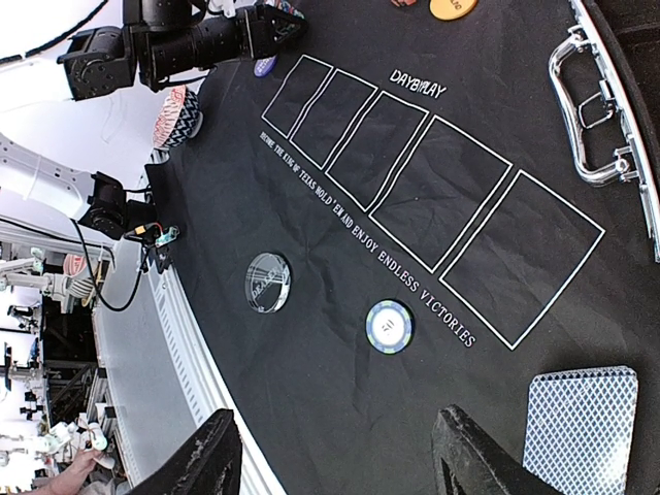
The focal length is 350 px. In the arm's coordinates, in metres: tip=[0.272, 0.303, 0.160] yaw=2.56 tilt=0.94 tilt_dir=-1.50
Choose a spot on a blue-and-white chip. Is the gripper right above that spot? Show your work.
Blue-and-white chip: at (388, 319)
Going straight down, the gripper lands at: (482, 368)
Gap right in the picture ≈ -0.070 m
Gap up in the picture ≈ 0.039 m
Picture right, in the arm's axes = (cos(yaw), sin(yaw)) = (cos(2.56), sin(2.56)) = (-0.836, 0.549)
Picture up, in the arm's axes = (-sin(yaw), cos(yaw)) = (-0.549, -0.836)
Move = gap right × picture right + gap up × picture up = -0.070 × (-0.836, 0.549) + 0.039 × (-0.549, -0.836) = (0.037, -0.071) m
New position = tip + move = (0.272, 0.303) + (0.037, -0.071) = (0.309, 0.232) m
Length of the move = √(0.037² + (-0.071)²) = 0.080 m
Lined up (within 0.02 m)? 0.080 ≥ 0.02, so no
